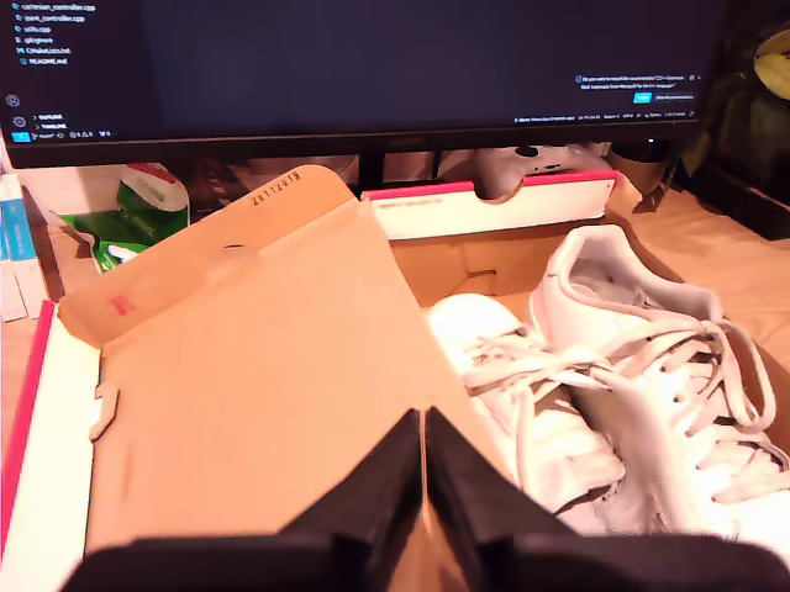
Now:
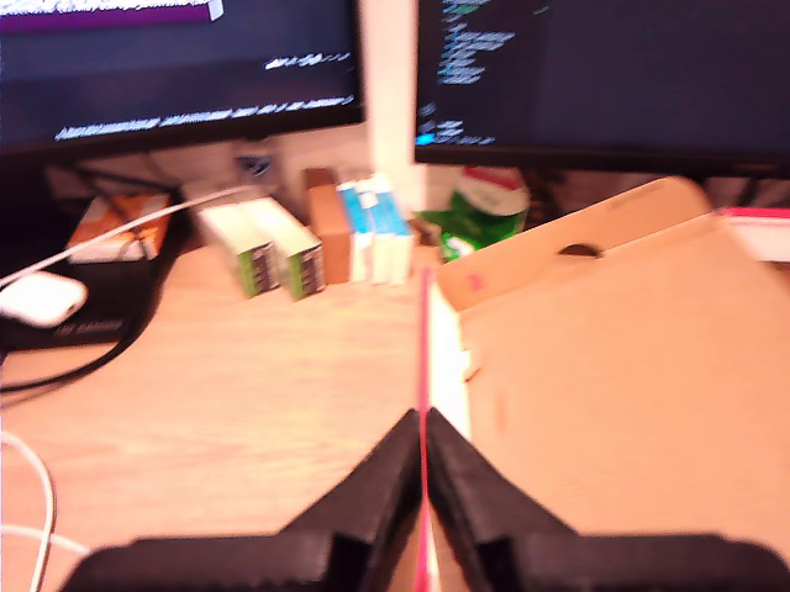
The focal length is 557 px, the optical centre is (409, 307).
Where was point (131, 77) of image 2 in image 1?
out of view
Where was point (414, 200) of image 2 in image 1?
[74, 200]
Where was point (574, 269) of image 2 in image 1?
[229, 275]
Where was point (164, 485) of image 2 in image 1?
out of view
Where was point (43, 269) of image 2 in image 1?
out of view
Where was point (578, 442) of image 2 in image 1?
[199, 497]
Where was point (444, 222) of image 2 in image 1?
[102, 228]
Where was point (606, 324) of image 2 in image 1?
[247, 342]
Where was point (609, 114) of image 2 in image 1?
[240, 95]
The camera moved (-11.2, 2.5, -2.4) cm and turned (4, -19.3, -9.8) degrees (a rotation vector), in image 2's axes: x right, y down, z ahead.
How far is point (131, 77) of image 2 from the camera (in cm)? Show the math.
In image 1: out of view, so can't triangulate
Depth by eye ≈ 41.8 cm
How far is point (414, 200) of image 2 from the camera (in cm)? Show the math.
In image 1: (74, 200)
Lens distortion: small
With the camera's turn undone = (74, 200) rotated by (-4, 19.3, 9.8) degrees = (311, 217)
Shift in x = 311 - 414 = -103 px
Pixels from centre = 311 - 409 = -98 px
Depth = (focal length · move right - pixels from centre · move ahead) / shift = (557 · (-11.2) - (-98) · (-2.4)) / (-103) = (-6238.4 - 235.2) / (-103) = -6473.6 / (-103) = 62.9 cm
